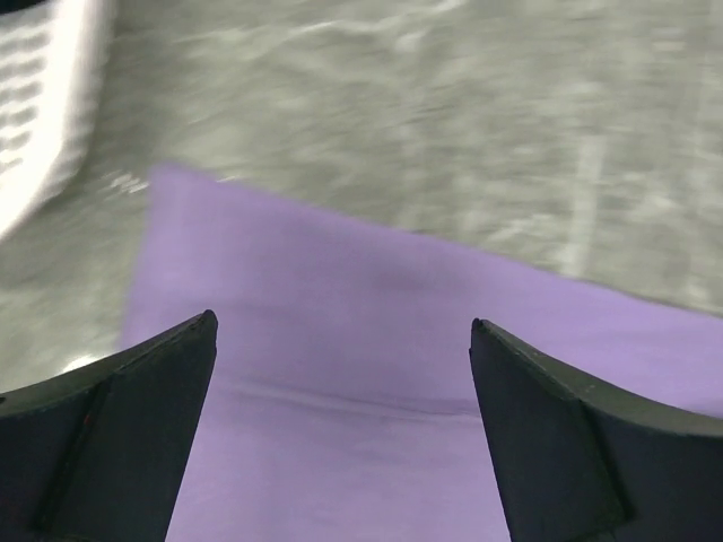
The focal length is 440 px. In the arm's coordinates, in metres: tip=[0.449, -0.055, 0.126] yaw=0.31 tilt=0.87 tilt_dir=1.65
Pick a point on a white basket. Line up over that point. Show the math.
White basket: pixel (53, 42)
Where the gripper would land: (300, 296)
Offset right in the picture ≈ -0.122 m
Offset up in the picture ≈ 0.125 m
Picture right, in the arm's axes = (cos(yaw), sin(yaw)) = (cos(0.31), sin(0.31)) = (0.952, 0.305)
Picture up, in the arm's axes = (-sin(yaw), cos(yaw)) = (-0.305, 0.952)
Move = offset right × picture right + offset up × picture up = -0.122 × (0.952, 0.305) + 0.125 × (-0.305, 0.952) = (-0.154, 0.082) m
New position = tip + move = (0.449, -0.055) + (-0.154, 0.082) = (0.295, 0.027) m
Length of the move = √((-0.154)² + 0.082²) = 0.174 m
Lined up before the move (within 0.02 m)? 0.174 ≥ 0.02, so no
